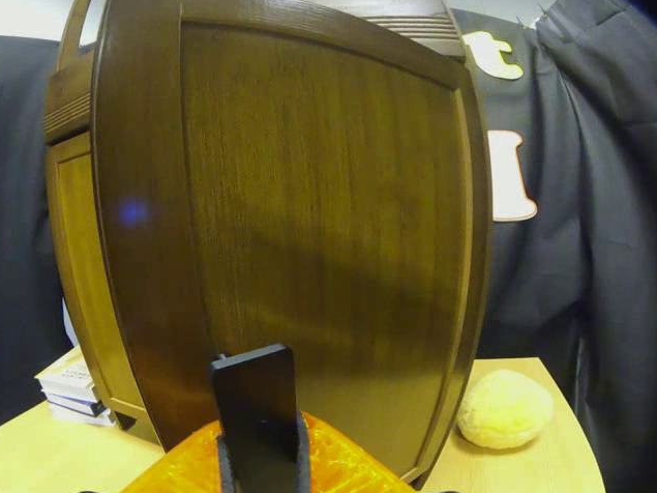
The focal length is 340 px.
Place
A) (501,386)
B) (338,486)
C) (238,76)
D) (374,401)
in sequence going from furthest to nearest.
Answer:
(501,386) → (374,401) → (238,76) → (338,486)

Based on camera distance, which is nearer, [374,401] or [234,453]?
[234,453]

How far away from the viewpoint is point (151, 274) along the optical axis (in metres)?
0.090

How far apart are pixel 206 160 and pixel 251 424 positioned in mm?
98

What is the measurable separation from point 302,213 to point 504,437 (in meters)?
0.311

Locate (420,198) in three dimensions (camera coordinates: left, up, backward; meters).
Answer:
(-0.043, 0.025, -0.148)

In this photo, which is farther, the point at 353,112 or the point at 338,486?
the point at 353,112

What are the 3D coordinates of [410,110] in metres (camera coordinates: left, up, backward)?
(-0.040, 0.071, -0.138)

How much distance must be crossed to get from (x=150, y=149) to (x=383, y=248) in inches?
3.94

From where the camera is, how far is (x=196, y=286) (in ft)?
0.322

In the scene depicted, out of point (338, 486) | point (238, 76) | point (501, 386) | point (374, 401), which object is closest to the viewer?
point (338, 486)

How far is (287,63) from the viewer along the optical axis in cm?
11.1

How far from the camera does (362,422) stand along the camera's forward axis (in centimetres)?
15.4

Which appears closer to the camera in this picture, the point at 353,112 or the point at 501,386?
the point at 353,112

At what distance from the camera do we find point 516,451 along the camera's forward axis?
249 mm

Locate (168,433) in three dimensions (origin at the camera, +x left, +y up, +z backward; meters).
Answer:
(0.057, -0.079, -0.094)

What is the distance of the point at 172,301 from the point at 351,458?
0.081m

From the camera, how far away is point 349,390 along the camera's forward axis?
0.143 metres

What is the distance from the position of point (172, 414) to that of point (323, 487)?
0.063m

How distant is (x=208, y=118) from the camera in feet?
0.322

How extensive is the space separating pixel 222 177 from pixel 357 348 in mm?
99

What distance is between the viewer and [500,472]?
0.222 meters

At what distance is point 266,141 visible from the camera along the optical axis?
0.365 feet
